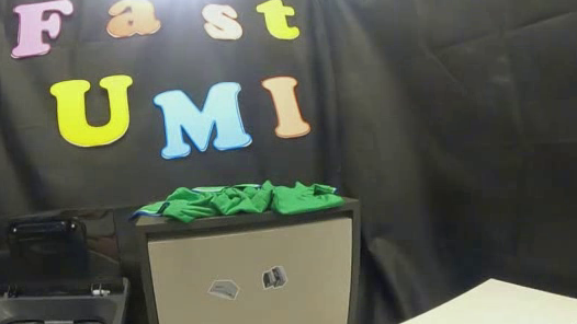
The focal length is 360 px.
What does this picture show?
It shows a cabinet with green cloth on top, standing before a black backdrop decorated with colorful letters.

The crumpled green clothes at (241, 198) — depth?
About 0.62 meters from the camera.

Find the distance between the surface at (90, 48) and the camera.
Looks like 1.23 meters.

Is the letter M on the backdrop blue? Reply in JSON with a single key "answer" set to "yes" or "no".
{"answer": "yes"}

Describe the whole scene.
Colorful letters spelling "Fast UMI" are fixed to a black fabric backdrop. In front of it is a dark-framed cabinet with a light front panel, two stickers on it and crumpled green cloth on top. A dark object stands at the lower left, and the corner of a white surface shows at the lower right.

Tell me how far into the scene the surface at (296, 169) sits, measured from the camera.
It's 1.50 meters away.

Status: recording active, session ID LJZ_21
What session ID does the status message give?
LJZ_21

